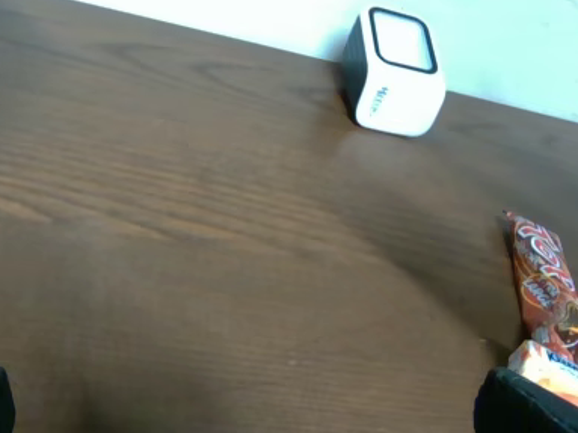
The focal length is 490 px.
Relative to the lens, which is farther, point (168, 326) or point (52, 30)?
point (52, 30)

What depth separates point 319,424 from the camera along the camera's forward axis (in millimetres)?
255

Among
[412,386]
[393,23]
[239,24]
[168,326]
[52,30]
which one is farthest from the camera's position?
[239,24]

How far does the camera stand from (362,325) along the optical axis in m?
0.317

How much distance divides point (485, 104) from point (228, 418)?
58.5cm

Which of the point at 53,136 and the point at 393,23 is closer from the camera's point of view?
the point at 53,136

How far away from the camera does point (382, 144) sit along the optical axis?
508 millimetres

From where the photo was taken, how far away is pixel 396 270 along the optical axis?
367mm

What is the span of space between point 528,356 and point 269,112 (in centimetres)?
30.4

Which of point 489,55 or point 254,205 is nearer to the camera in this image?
point 254,205

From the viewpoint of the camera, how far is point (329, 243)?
366 millimetres

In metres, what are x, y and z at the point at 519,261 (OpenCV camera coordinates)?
(0.182, 0.036, 0.407)

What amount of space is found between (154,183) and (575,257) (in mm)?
379

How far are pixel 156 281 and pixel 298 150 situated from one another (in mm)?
207

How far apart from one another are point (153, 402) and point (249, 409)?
49mm

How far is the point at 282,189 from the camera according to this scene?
39.6 cm

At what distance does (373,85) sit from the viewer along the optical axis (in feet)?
1.602

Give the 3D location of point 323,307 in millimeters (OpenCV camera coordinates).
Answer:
(21, 58, 317)

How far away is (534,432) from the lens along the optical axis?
81mm

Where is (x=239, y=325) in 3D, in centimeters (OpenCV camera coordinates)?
(-3.0, 6.3, 28.3)

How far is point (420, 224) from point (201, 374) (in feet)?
0.798

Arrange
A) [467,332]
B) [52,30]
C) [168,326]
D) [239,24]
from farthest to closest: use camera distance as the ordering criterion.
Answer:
[239,24] → [52,30] → [467,332] → [168,326]

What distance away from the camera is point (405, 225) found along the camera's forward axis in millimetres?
414
